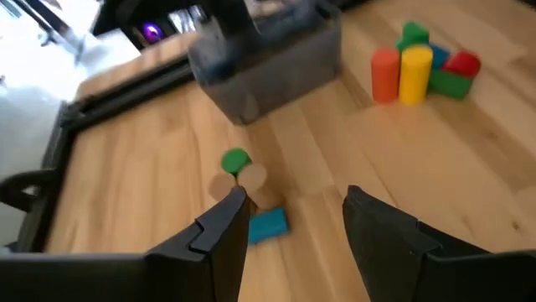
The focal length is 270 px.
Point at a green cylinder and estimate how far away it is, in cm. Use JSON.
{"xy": [236, 159], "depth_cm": 29.8}
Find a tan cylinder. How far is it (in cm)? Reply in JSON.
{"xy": [254, 177], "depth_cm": 27.7}
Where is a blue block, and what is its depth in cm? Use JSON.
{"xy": [268, 226], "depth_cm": 27.7}
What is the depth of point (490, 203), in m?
0.237
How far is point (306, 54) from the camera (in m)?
0.329
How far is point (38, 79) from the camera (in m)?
2.835
